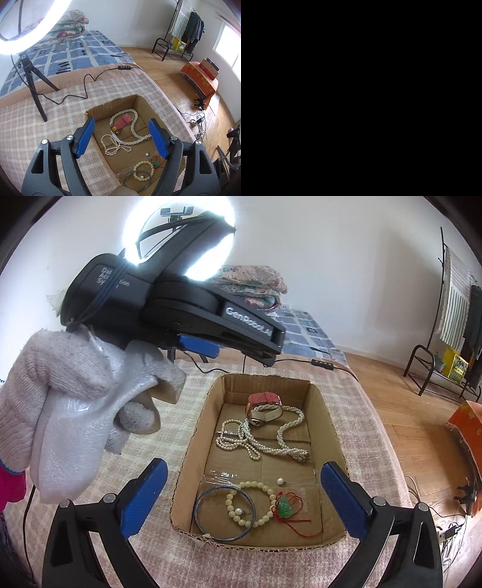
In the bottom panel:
### point (x=353, y=309) or point (x=395, y=424) nearer to camera
A) point (x=353, y=309)
B) point (x=395, y=424)
B

### Point (x=327, y=432) and point (x=304, y=256): how much farther off is the second one?
A) 1542 mm
B) 842 mm
B

### depth of the cardboard box near (x=325, y=415)
A) 549 mm
B) 252 mm
B

### Find the depth of point (x=361, y=339).
A) 6480 mm
B) 3033 mm
C) 1420 mm
C

